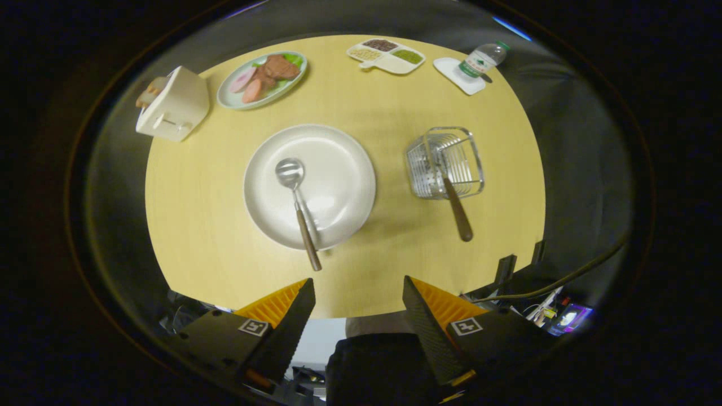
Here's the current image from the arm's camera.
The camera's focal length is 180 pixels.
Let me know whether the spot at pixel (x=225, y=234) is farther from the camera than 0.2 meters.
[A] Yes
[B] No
A
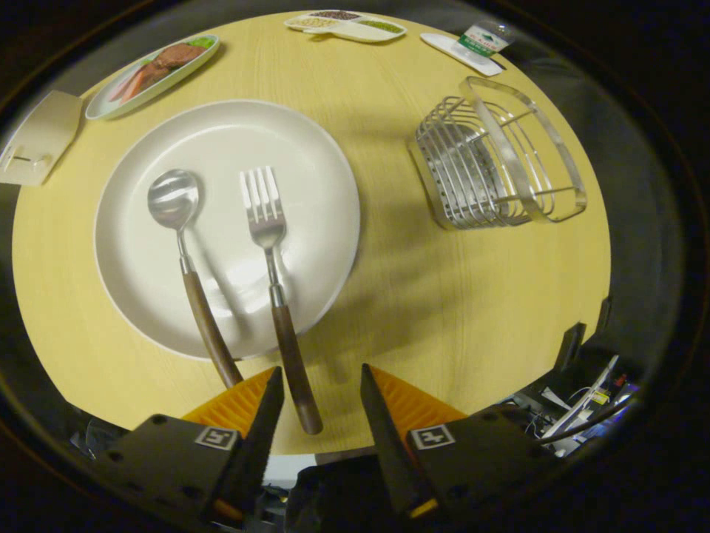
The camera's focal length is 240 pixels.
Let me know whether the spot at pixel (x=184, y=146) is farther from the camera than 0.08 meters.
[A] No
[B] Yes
B
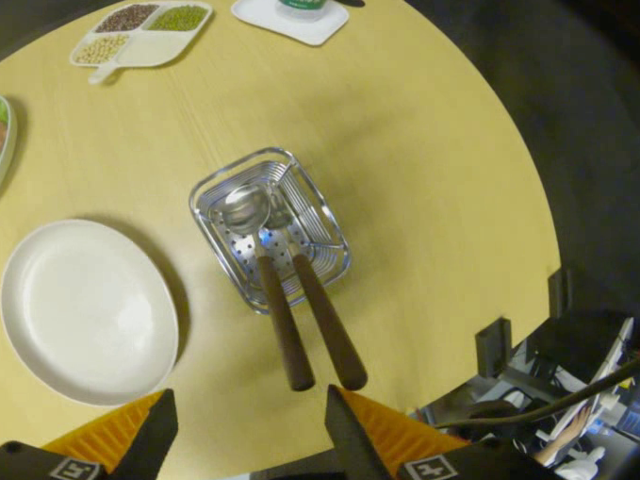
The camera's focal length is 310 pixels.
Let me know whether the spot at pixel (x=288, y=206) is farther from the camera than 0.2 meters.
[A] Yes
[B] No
A
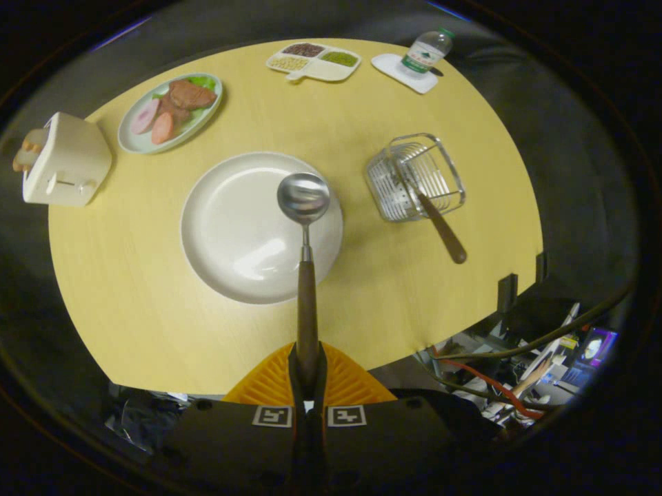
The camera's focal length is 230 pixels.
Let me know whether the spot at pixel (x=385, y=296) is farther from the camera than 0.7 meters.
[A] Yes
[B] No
B
